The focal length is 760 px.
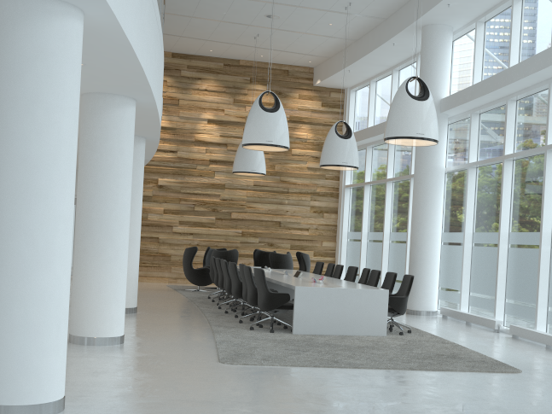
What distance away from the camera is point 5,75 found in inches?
225

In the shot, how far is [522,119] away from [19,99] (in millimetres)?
9983

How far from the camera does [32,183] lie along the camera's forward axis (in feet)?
18.7

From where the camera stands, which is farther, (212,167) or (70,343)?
(212,167)

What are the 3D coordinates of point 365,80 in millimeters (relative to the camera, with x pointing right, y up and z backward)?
(2587, 3624, -21896)

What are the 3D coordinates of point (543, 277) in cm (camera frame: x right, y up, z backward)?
(434, -115, -1199)

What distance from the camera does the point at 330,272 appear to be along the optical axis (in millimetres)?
16690

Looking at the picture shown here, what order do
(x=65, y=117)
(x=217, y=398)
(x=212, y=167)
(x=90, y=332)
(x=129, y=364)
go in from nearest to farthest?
1. (x=65, y=117)
2. (x=217, y=398)
3. (x=129, y=364)
4. (x=90, y=332)
5. (x=212, y=167)

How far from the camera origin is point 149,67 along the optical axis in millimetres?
8703

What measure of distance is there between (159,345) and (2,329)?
164 inches

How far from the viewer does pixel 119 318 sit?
9.59 meters

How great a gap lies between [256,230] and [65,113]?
55.6 feet

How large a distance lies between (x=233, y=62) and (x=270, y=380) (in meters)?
16.4

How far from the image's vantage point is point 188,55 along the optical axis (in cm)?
2260

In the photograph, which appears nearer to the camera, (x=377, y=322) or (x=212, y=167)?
(x=377, y=322)

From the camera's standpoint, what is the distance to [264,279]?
1147 cm

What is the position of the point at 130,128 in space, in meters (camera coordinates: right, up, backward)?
(-1.82, 0.97, -9.71)

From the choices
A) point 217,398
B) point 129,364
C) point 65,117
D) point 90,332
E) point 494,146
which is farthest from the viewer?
point 494,146

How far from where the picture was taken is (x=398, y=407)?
21.4 ft

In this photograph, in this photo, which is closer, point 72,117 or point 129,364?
point 72,117

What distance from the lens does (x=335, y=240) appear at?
75.8 feet

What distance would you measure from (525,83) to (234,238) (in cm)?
1176

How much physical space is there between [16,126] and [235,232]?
1698 cm
